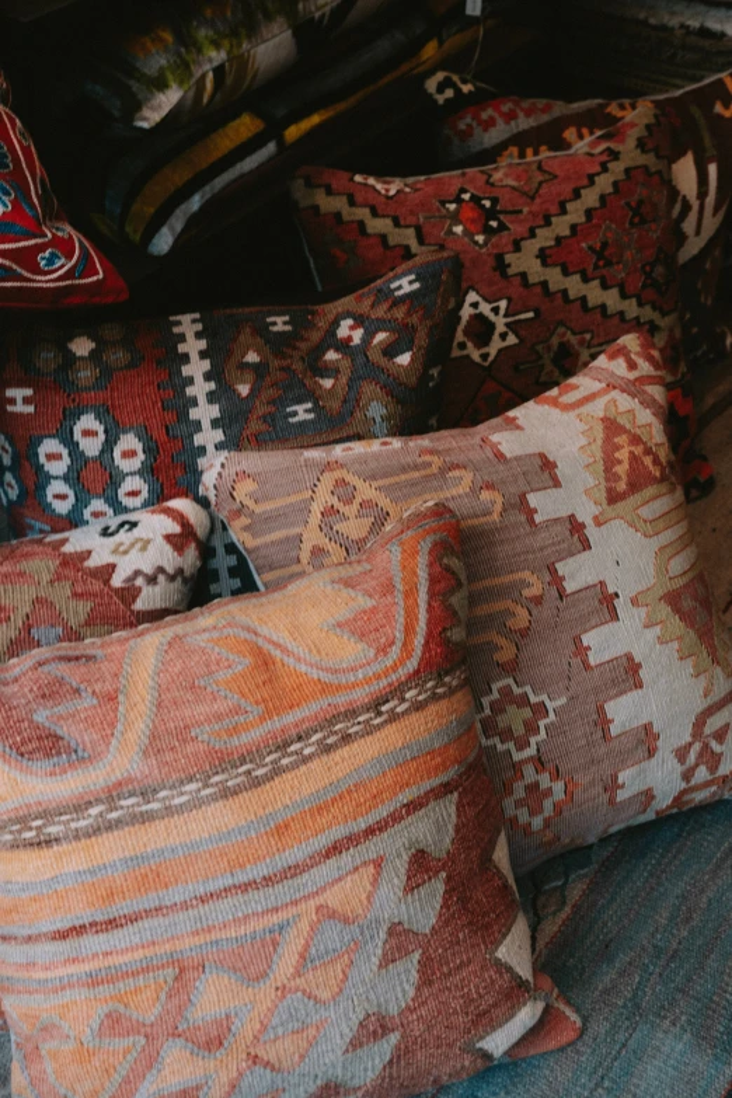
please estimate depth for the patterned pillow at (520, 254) That's 167 centimeters.
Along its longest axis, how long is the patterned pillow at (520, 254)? Around 42 centimeters long.
